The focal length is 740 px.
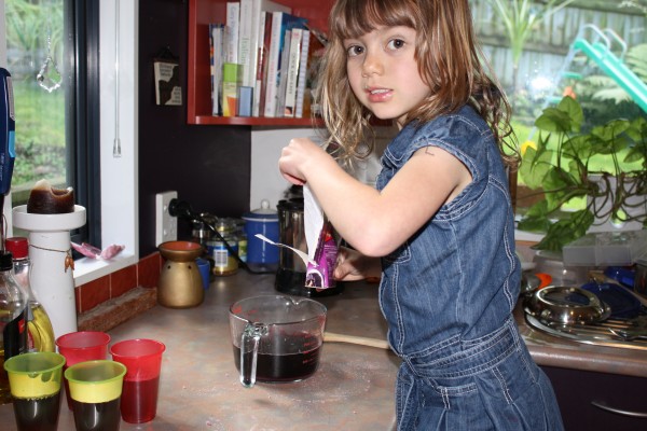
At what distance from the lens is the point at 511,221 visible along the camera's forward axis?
1.19 metres

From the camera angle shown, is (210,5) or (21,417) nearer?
(21,417)

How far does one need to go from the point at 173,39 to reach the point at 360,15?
36.7 inches

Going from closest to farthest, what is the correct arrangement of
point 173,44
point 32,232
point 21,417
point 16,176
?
point 21,417 < point 32,232 < point 16,176 < point 173,44

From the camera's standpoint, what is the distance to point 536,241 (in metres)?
2.46

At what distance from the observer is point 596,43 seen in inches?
96.4

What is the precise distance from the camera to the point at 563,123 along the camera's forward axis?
2.36m

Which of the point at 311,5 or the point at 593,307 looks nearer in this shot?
the point at 593,307

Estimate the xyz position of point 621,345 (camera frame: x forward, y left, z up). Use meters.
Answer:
(1.55, -0.63, -0.27)

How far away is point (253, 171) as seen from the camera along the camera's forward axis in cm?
255

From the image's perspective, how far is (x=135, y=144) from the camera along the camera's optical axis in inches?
69.2

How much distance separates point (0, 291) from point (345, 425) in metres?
0.58

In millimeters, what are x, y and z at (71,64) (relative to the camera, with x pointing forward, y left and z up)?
(1726, 588, 354)

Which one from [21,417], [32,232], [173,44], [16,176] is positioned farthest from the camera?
[173,44]

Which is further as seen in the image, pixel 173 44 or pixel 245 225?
pixel 245 225

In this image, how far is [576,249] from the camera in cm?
212

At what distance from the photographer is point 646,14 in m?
2.41

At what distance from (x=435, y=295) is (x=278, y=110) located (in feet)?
3.62

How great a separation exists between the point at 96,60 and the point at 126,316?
607 millimetres

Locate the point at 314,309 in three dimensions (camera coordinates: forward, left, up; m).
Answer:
(1.53, 0.02, -0.20)

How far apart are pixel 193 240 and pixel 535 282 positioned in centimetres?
95

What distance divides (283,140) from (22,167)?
1033mm

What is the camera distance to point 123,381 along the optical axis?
1139 millimetres
